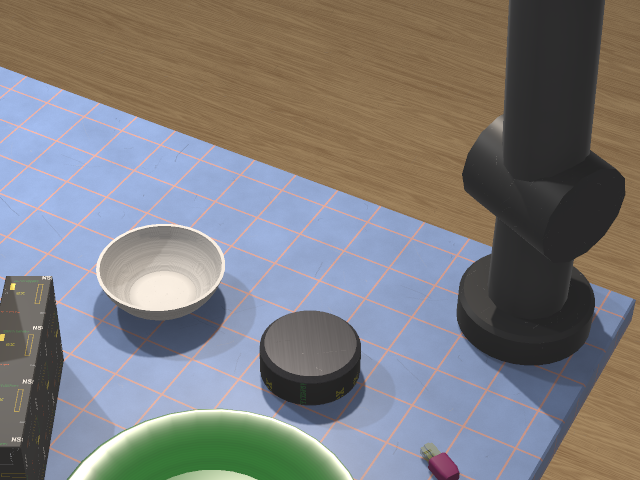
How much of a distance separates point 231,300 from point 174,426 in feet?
0.553

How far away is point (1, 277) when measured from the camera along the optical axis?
1.370 meters

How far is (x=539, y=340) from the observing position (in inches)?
50.21

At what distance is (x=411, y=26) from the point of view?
3.292 metres

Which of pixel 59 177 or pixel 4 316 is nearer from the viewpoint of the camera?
pixel 4 316

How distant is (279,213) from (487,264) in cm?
21.7

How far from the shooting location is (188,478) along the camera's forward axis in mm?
1195

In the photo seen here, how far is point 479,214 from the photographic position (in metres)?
2.827

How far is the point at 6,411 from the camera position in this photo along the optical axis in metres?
1.118

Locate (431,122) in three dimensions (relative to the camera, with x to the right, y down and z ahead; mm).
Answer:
(223, -235, 3036)

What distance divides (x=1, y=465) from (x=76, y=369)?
19.1 cm

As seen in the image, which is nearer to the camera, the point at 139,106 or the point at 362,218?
the point at 362,218

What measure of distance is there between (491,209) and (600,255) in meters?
1.555

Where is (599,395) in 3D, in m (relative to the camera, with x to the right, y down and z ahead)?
(0.459, 0.255, 2.490)

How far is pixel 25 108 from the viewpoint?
1559mm

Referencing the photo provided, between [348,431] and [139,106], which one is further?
[139,106]

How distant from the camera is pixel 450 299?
4.455 ft

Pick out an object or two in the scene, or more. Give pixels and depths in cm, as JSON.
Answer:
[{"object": "bowl", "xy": [160, 270], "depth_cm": 137.3}]
